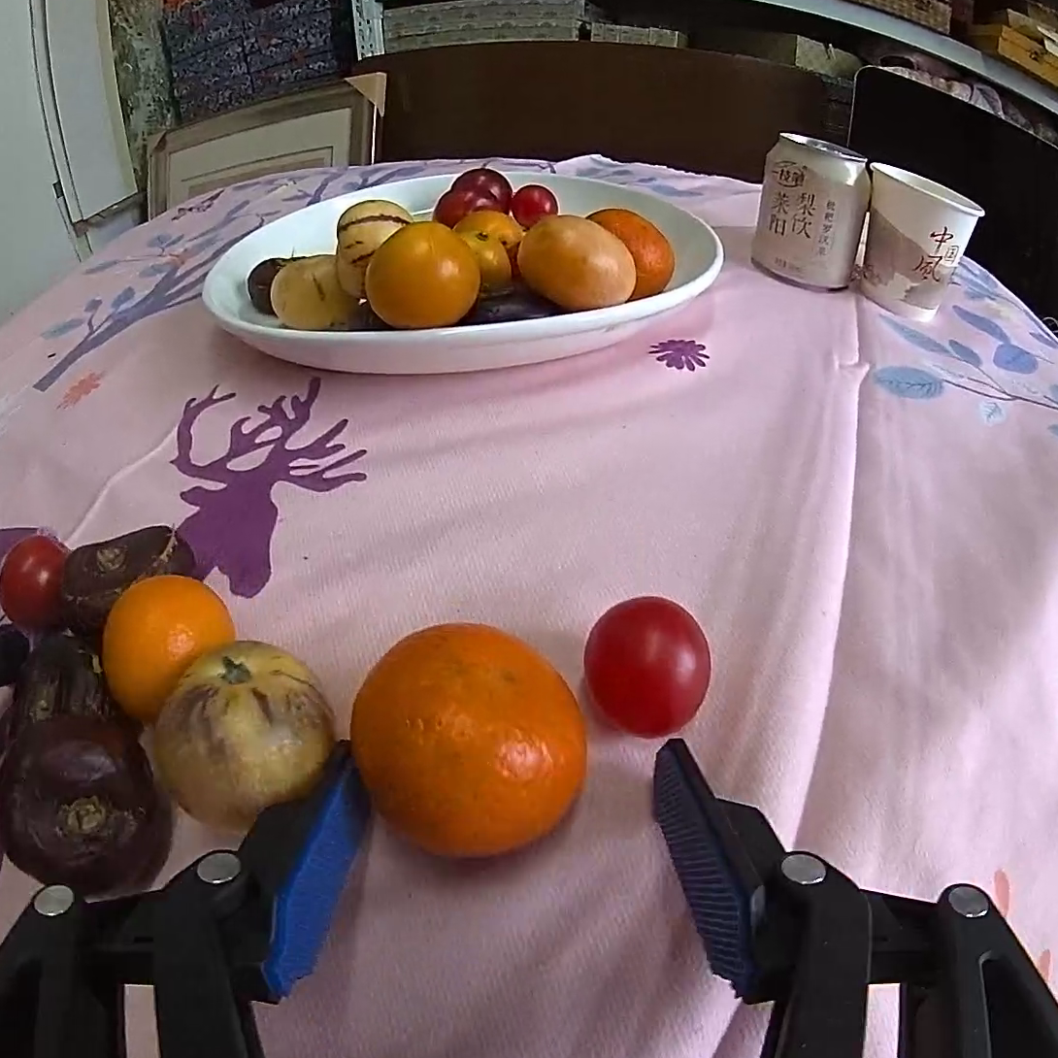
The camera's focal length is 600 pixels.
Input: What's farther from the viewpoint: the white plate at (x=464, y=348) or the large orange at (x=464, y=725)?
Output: white plate
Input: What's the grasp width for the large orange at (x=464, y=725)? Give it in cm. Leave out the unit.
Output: 4.2
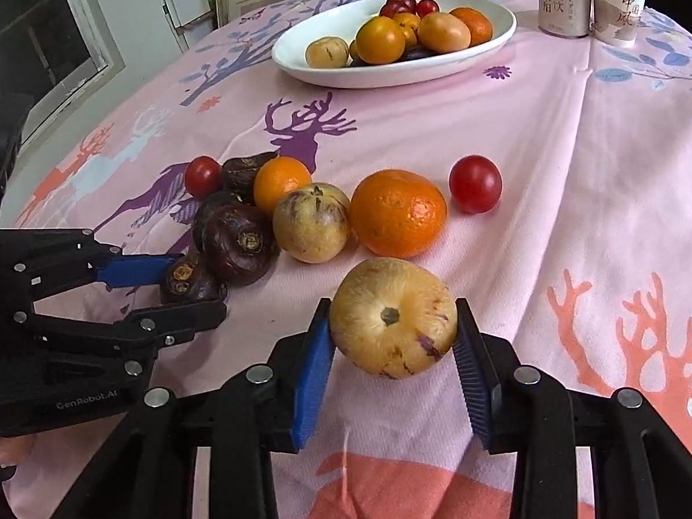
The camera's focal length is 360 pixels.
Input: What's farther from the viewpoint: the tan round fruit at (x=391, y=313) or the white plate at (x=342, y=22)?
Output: white plate
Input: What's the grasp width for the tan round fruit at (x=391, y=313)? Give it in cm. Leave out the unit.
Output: 3.9
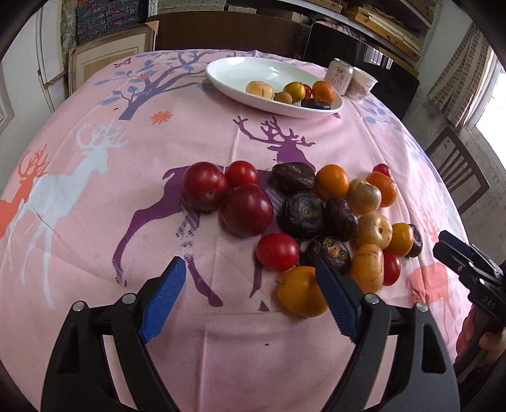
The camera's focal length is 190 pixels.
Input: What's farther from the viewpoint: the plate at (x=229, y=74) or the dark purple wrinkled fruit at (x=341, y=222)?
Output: plate
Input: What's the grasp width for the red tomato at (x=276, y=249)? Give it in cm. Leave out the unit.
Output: 3.1
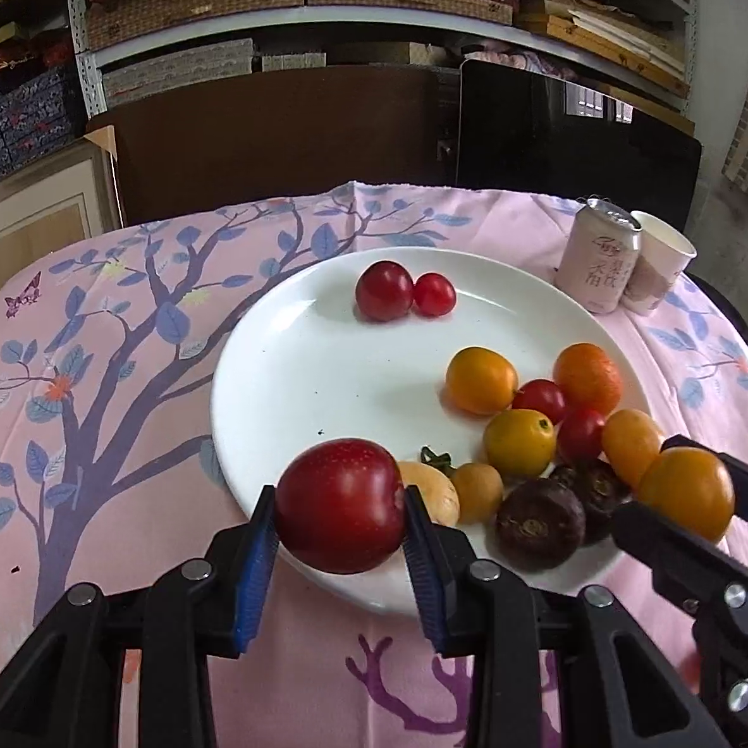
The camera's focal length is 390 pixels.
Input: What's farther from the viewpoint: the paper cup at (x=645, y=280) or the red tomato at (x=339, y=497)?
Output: paper cup
